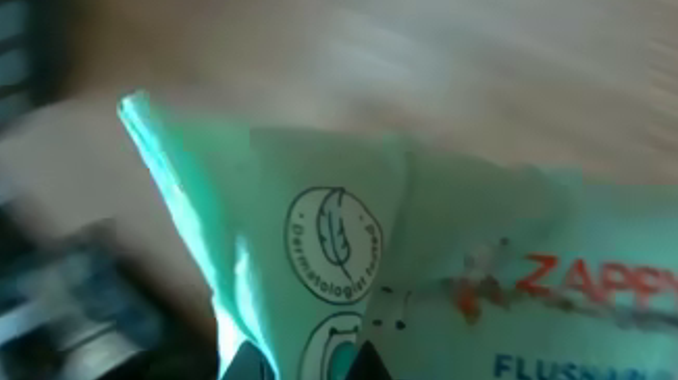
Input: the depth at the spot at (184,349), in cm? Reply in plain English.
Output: The distance from the camera to the spot at (184,349) is 46.6 cm.
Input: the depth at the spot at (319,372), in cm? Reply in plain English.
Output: The distance from the camera to the spot at (319,372) is 8.1 cm.
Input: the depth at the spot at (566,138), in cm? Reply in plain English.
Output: The distance from the camera to the spot at (566,138) is 24.8 cm.
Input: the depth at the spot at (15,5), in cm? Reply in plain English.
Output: The distance from the camera to the spot at (15,5) is 40.2 cm.
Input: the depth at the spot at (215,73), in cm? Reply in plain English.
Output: The distance from the camera to the spot at (215,73) is 37.4 cm.
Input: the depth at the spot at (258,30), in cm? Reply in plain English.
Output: The distance from the camera to the spot at (258,30) is 33.6 cm.
